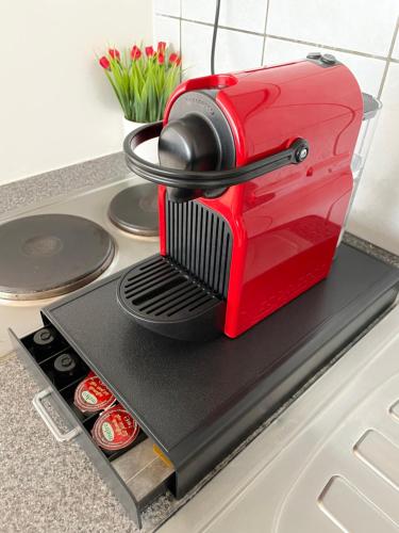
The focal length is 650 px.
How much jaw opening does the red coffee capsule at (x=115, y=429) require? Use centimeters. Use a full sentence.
The width of the red coffee capsule at (x=115, y=429) is 3.6 centimeters.

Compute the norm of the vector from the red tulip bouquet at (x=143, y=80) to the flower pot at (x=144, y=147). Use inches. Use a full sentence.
The distance separating the red tulip bouquet at (x=143, y=80) and the flower pot at (x=144, y=147) is roughly 3.6 inches.

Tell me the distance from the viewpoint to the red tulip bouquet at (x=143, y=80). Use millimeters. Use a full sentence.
The red tulip bouquet at (x=143, y=80) is at a depth of 861 millimeters.

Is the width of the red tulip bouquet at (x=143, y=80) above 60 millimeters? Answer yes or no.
Yes

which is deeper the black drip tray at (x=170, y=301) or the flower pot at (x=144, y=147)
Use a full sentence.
Between the black drip tray at (x=170, y=301) and the flower pot at (x=144, y=147), the greater distance from the camera belongs to the flower pot.

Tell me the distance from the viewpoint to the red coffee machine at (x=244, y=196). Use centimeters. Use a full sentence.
In camera coordinates, the red coffee machine at (x=244, y=196) has a depth of 50.6 centimeters.

